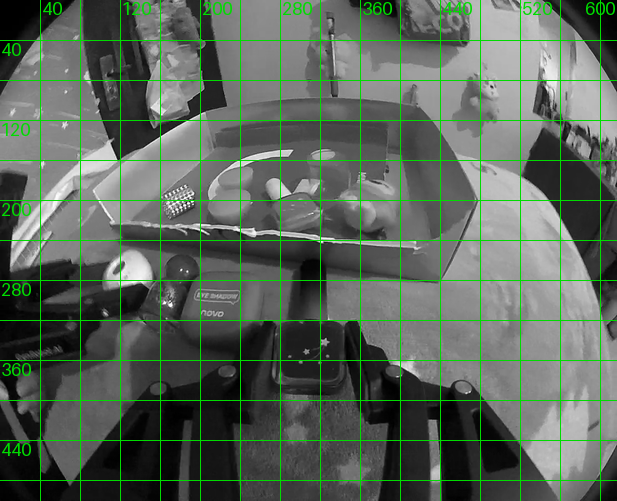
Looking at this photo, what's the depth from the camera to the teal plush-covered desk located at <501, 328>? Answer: 11 cm
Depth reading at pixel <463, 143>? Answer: 92 cm
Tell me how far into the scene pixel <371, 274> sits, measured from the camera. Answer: 15 cm
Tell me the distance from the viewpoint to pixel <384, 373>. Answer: 8 cm
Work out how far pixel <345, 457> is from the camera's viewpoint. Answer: 8 cm
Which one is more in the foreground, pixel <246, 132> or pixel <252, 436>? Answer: Pixel <252, 436>
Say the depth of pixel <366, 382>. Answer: 8 cm
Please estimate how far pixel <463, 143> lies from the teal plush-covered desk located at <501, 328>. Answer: 127 cm
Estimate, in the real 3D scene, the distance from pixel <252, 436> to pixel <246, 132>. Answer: 34 cm
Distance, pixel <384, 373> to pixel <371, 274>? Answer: 8 cm
